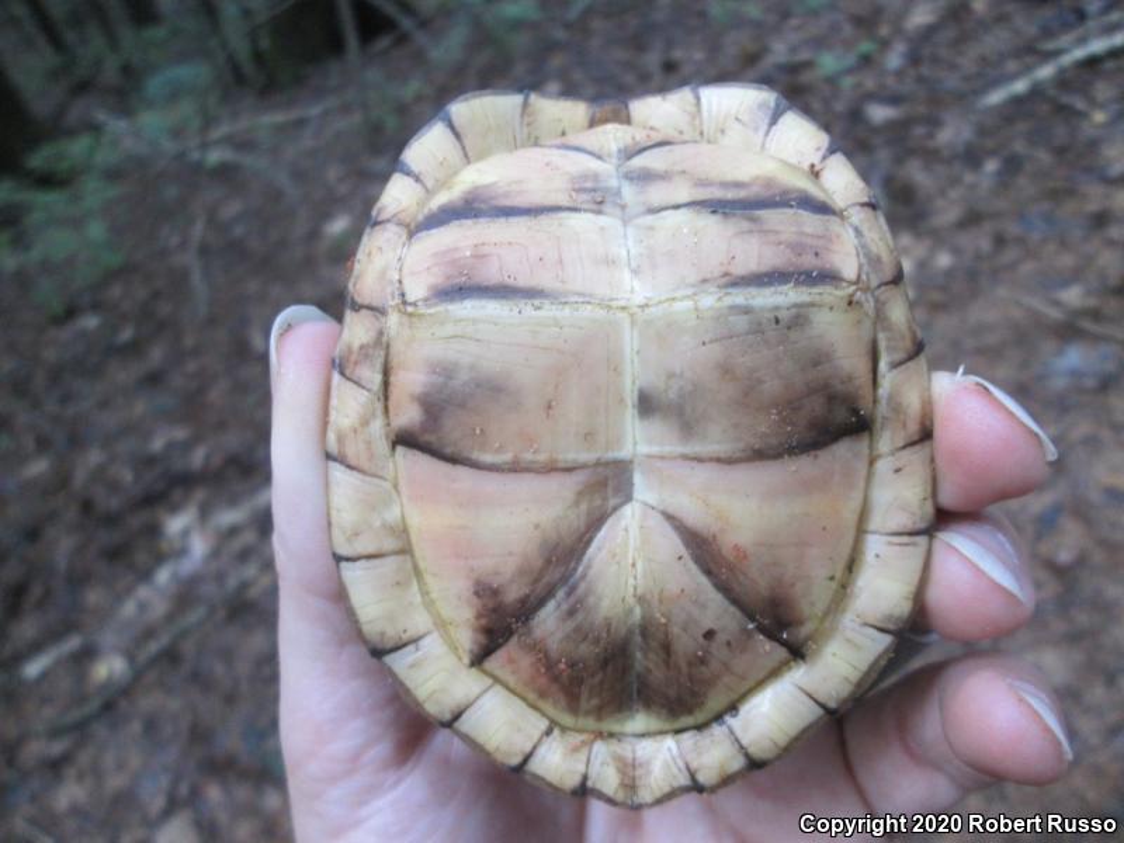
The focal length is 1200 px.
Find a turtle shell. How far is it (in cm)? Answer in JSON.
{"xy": [631, 433], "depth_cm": 16.4}
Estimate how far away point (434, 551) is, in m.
0.172
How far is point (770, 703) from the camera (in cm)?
17.1
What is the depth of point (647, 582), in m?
0.165
